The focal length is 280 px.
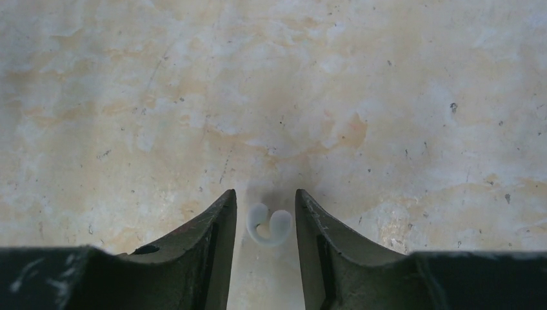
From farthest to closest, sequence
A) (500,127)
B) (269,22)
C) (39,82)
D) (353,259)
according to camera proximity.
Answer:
1. (39,82)
2. (269,22)
3. (500,127)
4. (353,259)

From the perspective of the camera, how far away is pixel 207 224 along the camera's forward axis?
9.4 centimetres

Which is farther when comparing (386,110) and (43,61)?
(43,61)

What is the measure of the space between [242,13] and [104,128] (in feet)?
0.403

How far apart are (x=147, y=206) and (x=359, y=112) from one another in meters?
0.147

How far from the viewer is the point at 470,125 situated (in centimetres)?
15.6

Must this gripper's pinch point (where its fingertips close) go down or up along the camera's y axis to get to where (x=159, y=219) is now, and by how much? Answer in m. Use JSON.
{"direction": "down", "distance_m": 0.020}

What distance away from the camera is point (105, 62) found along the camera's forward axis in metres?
0.197

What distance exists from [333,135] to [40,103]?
0.694 feet

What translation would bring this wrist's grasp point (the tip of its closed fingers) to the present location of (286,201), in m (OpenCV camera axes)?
(0.012, 0.006, 0.019)

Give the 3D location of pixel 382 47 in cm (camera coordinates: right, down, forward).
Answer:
(6.6, -6.6, 16.7)

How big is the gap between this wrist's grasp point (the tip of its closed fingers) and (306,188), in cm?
3.0

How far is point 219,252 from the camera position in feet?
0.309

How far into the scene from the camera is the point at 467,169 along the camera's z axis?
154mm

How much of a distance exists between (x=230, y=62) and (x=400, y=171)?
0.408ft

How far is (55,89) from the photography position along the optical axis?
201 millimetres

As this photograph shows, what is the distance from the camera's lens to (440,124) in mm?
158

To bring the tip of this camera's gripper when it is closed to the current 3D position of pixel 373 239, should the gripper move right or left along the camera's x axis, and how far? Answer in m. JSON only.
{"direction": "right", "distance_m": 0.061}

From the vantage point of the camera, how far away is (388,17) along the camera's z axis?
16.8cm

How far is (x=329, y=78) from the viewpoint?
17.1 centimetres

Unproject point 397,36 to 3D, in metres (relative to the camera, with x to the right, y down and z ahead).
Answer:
(0.075, -0.072, 0.167)

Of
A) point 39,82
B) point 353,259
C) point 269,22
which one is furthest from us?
point 39,82

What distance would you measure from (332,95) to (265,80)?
43mm

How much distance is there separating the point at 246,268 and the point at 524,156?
0.169m

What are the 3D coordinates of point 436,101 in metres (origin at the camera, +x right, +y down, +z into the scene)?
(0.094, -0.032, 0.160)

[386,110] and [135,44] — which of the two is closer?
[386,110]
